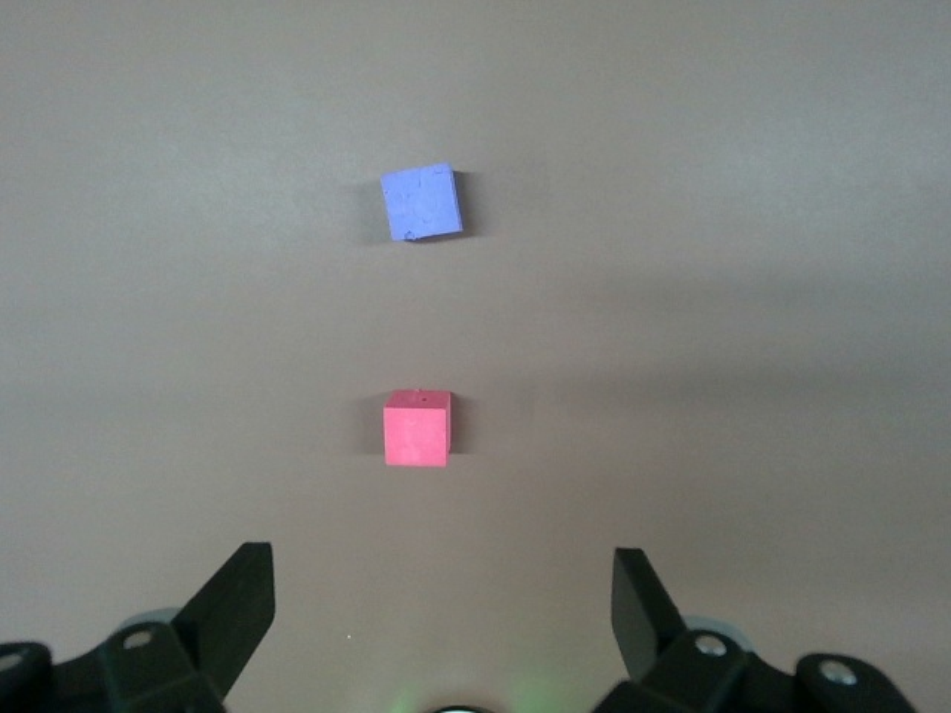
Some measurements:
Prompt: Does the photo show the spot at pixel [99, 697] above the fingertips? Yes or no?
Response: no

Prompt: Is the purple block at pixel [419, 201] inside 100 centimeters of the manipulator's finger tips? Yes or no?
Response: yes

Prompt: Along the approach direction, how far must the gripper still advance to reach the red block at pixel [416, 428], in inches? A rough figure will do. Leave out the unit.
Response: 15

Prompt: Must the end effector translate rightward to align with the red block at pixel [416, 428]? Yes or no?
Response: no

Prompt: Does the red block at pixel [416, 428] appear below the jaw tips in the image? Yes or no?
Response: no

